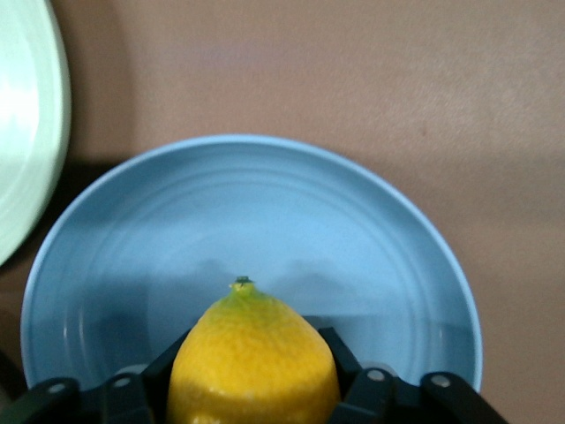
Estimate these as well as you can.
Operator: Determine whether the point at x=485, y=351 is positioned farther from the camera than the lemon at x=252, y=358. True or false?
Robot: True.
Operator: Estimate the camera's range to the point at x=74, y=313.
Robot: Approximately 15.6 cm.
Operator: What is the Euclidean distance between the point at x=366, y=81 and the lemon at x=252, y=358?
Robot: Close to 11.7 cm.
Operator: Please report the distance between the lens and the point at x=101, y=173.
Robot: About 15.9 cm from the camera.
